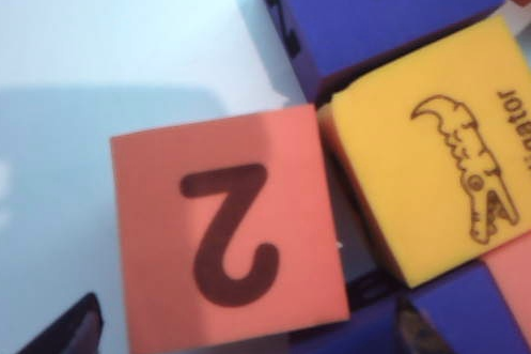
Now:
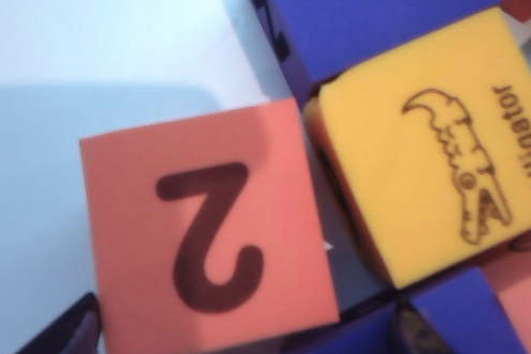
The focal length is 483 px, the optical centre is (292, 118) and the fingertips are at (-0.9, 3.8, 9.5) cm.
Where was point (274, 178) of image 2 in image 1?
[290, 179]
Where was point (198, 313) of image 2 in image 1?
[216, 307]
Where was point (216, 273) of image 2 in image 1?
[234, 269]
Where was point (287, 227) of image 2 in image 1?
[302, 223]
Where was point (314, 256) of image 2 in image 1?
[327, 254]
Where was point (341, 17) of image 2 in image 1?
[351, 16]
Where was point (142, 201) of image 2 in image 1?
[167, 198]
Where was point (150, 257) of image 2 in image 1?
[172, 252]
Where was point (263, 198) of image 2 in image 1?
[280, 196]
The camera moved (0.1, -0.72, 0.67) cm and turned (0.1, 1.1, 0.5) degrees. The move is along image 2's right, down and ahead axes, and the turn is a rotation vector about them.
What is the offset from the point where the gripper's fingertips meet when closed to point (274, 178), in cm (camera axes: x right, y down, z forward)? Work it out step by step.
Same point in image 1: (290, 179)
Lens distortion: small
Without the rotation = (290, 179) rotated by (-0.1, -1.1, -0.5) degrees = (281, 180)
Shift in x = 281 - 274 = 7 px, too small to triangulate
Estimated depth ≈ 10.9 cm
Right of the camera = (x - centre x) · depth / focal length = (274 - 292) · 10.9 / 483 = -0.4 cm
Down from the camera = (y - centre y) · depth / focal length = (178 - 118) · 10.9 / 483 = 1.4 cm
From the fingertips = (right, down, depth) - fingertips = (-0.4, 1.4, 10.9) - (-0.9, 3.8, 9.5) = (0.5, -2.4, 1.4) cm
Would closing now pinch that exact spot? no
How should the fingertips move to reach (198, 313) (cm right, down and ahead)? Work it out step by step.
Same point in image 1: (216, 307)
Lens distortion: small
Without the rotation = (216, 307) rotated by (-0.1, -1.1, -0.5) degrees = (208, 309)
Shift in x = 208 - 198 = 10 px
Pixels from centre = 208 - 292 = -84 px
Depth = (focal length · move right - pixels from centre · move ahead) / shift = (483 · 0.1 - (-84) · 0.67) / 10 = (48.3 - (-56.28)) / 10 = 104.58 / 10 = 10.5 cm
Right of the camera = (x - centre x) · depth / focal length = (198 - 292) · 10.5 / 483 = -2.0 cm
Down from the camera = (y - centre y) · depth / focal length = (313 - 118) · 10.5 / 483 = 4.2 cm
From the fingertips = (right, down, depth) - fingertips = (-2.0, 4.2, 10.5) - (-0.9, 3.8, 9.5) = (-1.1, 0.4, 1.0) cm
Would closing now pinch that exact spot? maybe
